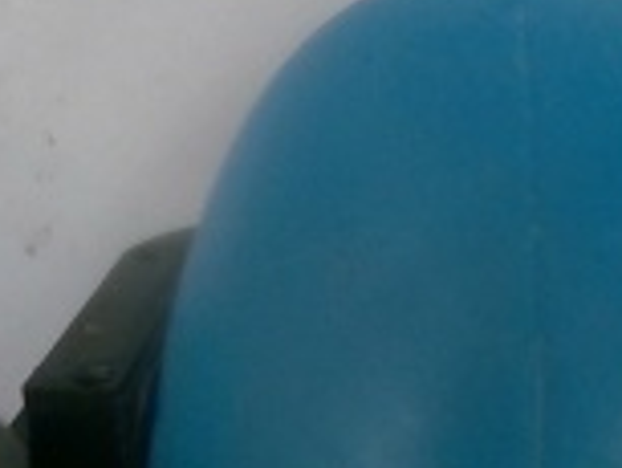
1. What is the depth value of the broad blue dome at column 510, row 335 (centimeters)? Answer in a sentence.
The photo places the broad blue dome at column 510, row 335 at a depth of 6.9 centimeters.
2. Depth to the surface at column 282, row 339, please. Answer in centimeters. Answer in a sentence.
The depth of the surface at column 282, row 339 is 7.3 centimeters.
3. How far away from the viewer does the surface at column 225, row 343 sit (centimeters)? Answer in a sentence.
The photo places the surface at column 225, row 343 at a depth of 7.6 centimeters.
